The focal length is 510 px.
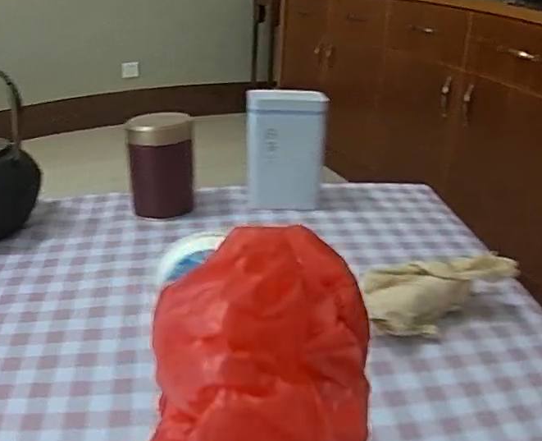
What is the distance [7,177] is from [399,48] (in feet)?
4.550

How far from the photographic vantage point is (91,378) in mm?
308

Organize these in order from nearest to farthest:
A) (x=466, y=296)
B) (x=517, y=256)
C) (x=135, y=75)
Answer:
(x=466, y=296) < (x=517, y=256) < (x=135, y=75)

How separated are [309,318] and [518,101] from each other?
1280 mm

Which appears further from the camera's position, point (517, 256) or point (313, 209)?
point (517, 256)

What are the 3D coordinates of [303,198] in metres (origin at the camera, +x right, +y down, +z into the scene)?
(0.036, -0.025, 0.555)

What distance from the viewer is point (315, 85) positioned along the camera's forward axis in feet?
6.855

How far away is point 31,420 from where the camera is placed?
269 mm

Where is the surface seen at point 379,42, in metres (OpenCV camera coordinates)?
(0.370, -0.630, 1.643)

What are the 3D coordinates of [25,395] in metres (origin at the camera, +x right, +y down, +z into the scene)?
(-0.164, 0.109, 0.288)

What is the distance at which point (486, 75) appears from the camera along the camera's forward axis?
1239 mm

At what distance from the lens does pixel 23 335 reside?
346 millimetres

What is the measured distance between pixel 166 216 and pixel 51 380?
25.5 centimetres

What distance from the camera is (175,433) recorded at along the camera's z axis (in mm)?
78

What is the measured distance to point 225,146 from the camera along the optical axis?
2.322 m

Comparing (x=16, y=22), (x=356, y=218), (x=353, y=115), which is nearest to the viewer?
(x=356, y=218)

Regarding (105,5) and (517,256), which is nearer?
(517,256)

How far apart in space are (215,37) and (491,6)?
178.7 cm

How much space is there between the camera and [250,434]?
0.233 feet

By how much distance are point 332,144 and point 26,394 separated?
1.843 meters

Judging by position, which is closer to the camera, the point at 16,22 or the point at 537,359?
the point at 537,359

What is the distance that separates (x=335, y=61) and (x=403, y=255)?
62.42 inches

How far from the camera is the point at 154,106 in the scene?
270.7cm
